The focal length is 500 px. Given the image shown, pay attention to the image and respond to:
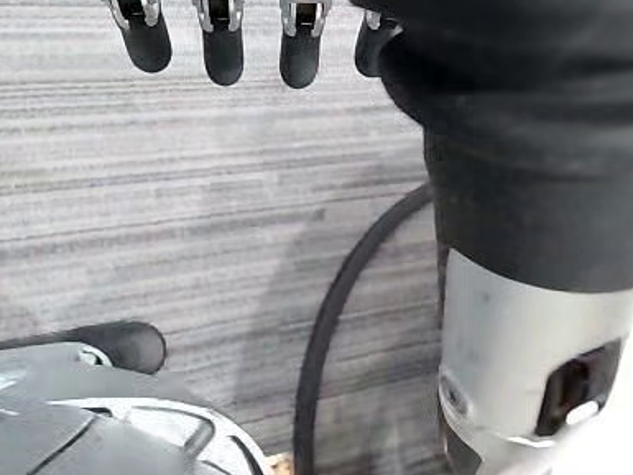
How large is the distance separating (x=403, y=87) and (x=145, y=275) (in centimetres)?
50.5

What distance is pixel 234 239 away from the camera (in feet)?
1.850

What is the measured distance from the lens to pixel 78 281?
1.660ft

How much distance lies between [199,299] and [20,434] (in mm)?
422

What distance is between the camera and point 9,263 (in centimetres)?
48.5

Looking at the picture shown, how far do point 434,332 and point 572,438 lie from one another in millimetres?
567

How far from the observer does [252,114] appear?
580 mm

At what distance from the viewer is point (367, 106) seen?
63.2 centimetres

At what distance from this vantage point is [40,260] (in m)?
0.495

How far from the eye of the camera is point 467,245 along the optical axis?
75 mm

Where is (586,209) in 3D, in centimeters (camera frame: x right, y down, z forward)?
(3.2, -0.4, 6.3)

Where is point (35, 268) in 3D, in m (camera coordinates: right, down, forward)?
(-0.289, 0.032, 0.493)

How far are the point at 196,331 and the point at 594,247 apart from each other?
51.8cm

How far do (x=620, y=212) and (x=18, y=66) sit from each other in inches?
23.14

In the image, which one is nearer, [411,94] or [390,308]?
[411,94]

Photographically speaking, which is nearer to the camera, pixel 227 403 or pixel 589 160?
pixel 589 160

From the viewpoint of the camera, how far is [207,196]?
1.826 feet

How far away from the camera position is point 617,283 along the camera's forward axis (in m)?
0.069

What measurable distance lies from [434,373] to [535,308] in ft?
1.952

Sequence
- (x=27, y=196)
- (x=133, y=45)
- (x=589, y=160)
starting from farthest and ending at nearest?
(x=27, y=196) > (x=133, y=45) > (x=589, y=160)

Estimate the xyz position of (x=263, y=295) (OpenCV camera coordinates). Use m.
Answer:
(-0.061, 0.066, 0.573)

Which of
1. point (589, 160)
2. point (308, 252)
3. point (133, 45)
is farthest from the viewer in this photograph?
point (308, 252)

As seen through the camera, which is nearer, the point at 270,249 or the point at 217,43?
the point at 217,43
